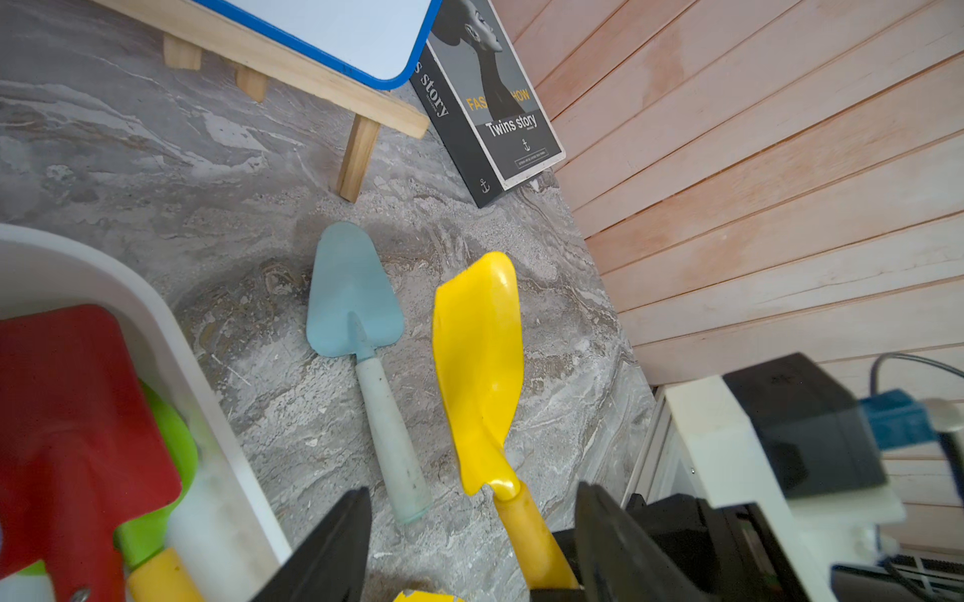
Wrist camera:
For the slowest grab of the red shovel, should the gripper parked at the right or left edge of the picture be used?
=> right
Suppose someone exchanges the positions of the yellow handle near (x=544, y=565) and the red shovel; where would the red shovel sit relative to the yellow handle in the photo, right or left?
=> right
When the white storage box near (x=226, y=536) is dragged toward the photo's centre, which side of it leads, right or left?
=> right
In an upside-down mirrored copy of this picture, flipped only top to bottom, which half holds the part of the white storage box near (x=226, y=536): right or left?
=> left
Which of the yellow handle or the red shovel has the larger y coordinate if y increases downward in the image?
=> the yellow handle
